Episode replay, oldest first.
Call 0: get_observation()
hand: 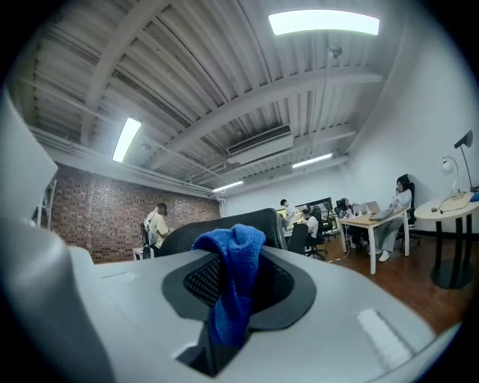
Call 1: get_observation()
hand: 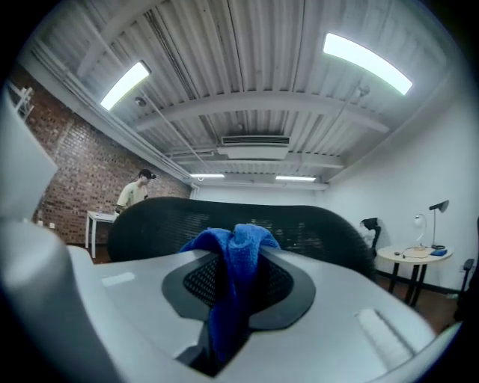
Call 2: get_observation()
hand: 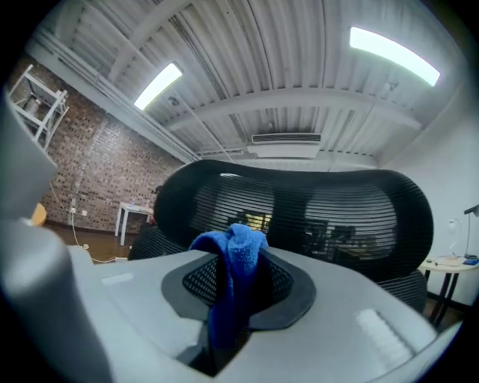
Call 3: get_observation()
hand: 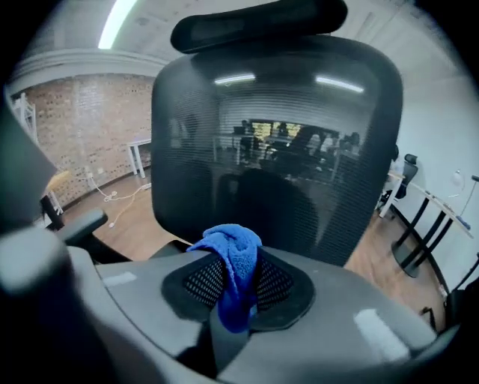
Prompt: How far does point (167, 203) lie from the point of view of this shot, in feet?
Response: 0.9 feet

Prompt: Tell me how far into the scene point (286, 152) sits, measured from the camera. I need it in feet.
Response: 0.5 feet

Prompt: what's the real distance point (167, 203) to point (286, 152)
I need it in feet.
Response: 1.0 feet

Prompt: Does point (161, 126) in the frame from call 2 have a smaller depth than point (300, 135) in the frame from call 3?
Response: no

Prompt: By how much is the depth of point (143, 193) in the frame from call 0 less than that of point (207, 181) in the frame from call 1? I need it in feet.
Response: 6.7 feet

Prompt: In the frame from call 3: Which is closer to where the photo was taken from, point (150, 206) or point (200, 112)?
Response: point (200, 112)

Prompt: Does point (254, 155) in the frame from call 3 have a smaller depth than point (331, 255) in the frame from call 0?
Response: yes

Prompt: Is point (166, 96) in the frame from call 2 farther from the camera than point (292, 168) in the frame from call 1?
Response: no

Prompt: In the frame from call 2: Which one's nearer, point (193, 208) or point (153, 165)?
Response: point (193, 208)

